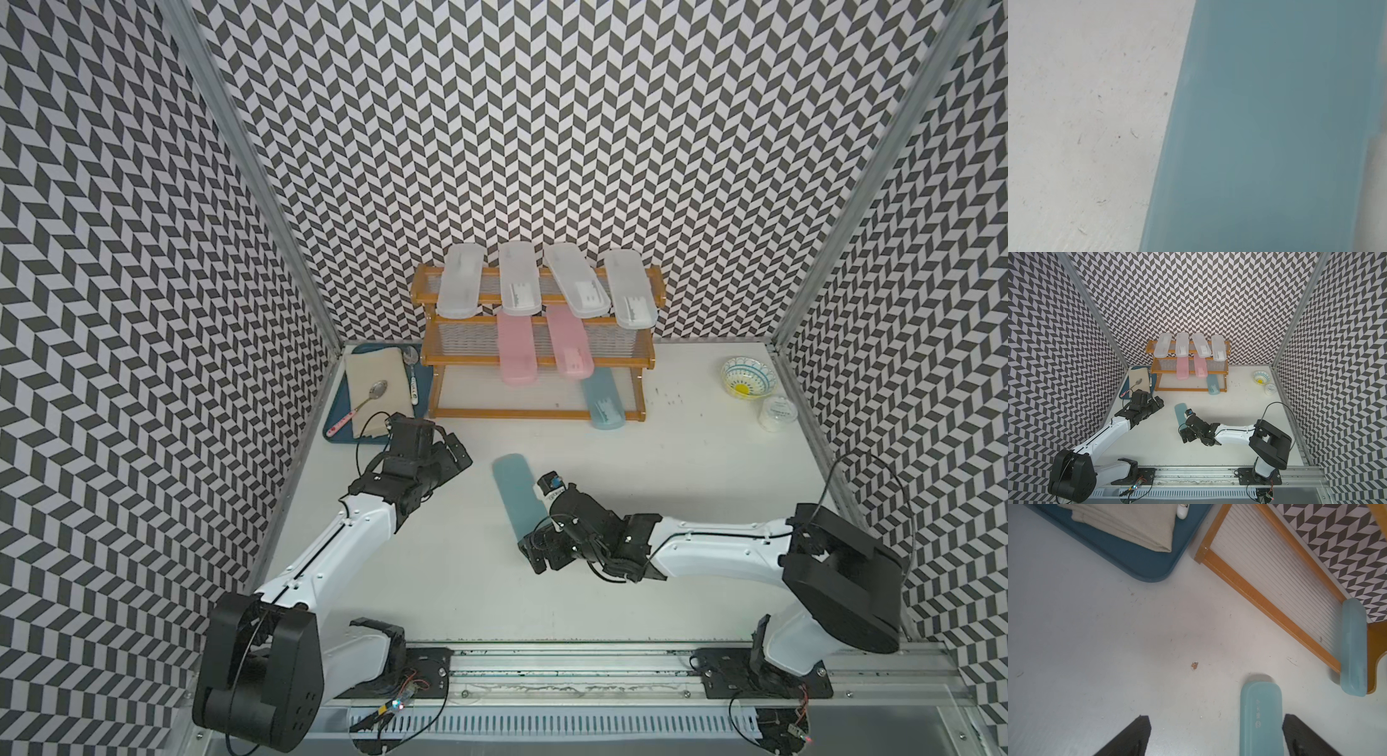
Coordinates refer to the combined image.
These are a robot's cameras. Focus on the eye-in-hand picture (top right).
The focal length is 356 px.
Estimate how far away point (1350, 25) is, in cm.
14.3
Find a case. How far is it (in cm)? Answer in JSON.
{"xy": [1275, 134], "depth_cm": 14.2}
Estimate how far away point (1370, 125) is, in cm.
13.3
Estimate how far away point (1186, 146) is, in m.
0.153
